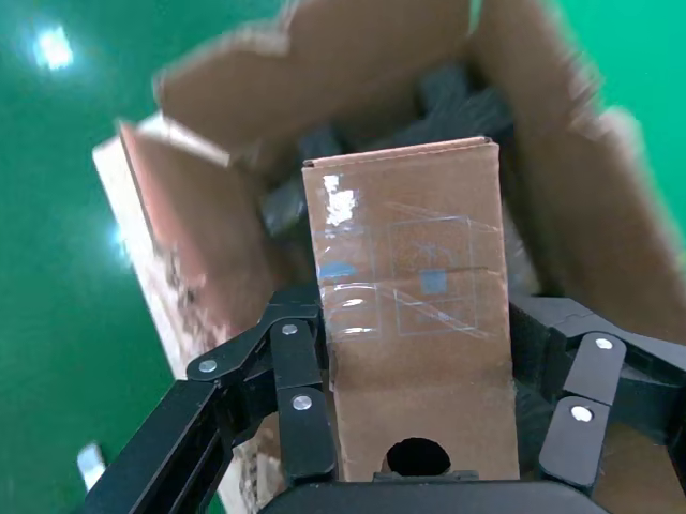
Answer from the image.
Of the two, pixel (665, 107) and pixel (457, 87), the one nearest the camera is pixel (457, 87).
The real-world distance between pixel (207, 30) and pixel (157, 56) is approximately 6.3 centimeters.
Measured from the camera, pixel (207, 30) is 50.6 centimeters away.
